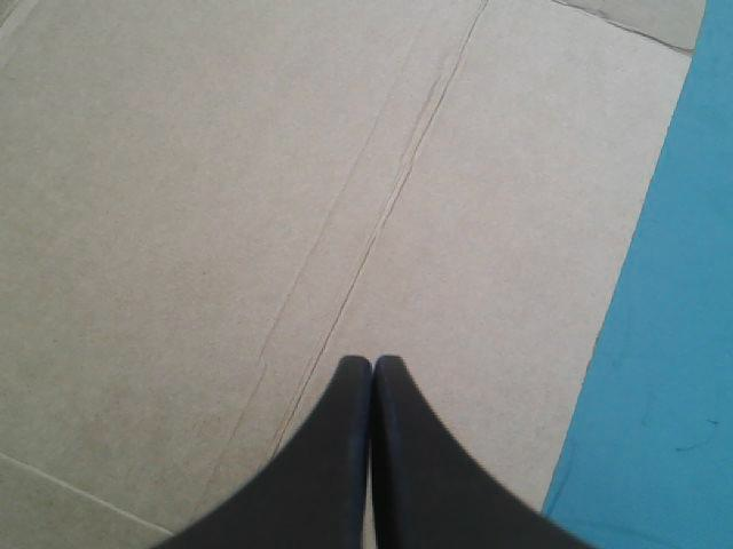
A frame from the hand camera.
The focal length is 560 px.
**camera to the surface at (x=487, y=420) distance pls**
Looks like 0.218 metres.

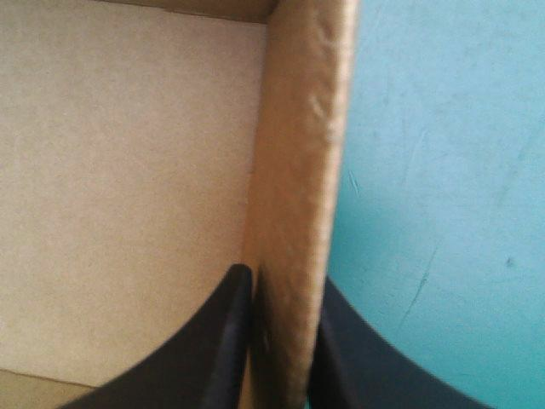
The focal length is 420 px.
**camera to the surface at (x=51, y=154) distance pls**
Looks like 0.190 metres.

